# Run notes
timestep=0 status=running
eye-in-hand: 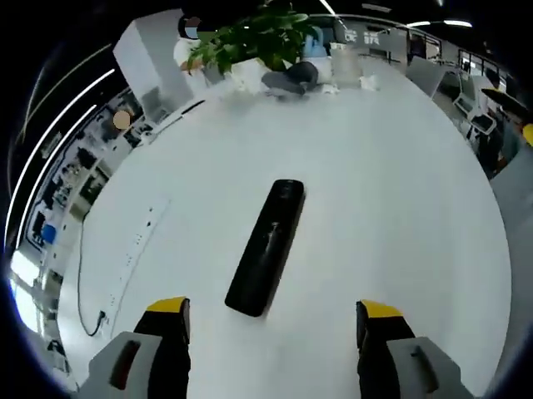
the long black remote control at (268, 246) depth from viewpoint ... 0.164 m.
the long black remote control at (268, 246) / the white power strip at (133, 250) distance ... 0.245 m.
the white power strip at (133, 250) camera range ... 0.223 m.
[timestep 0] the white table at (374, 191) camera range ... 0.186 m.
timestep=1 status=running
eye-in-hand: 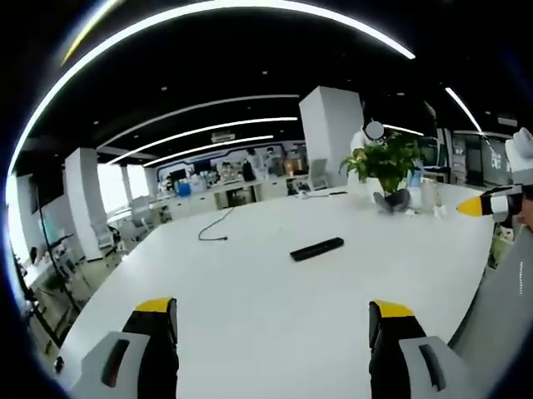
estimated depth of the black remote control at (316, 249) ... 0.433 m.
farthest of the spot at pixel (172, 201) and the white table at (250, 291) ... The spot at pixel (172, 201).
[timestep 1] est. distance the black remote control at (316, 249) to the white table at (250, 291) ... 0.199 m.
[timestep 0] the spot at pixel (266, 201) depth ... 0.199 m.
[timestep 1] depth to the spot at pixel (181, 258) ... 0.502 m.
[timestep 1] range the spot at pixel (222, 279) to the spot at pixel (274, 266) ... 0.129 m.
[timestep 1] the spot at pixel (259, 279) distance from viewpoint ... 0.366 m.
